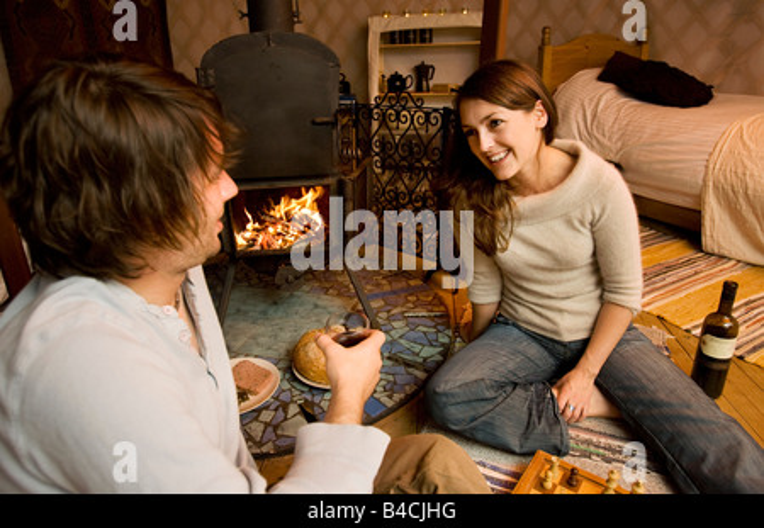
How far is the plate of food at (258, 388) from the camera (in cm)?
153.2
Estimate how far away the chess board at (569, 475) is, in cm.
108.8
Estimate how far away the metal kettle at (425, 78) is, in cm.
376.2
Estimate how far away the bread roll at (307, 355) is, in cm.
154.3
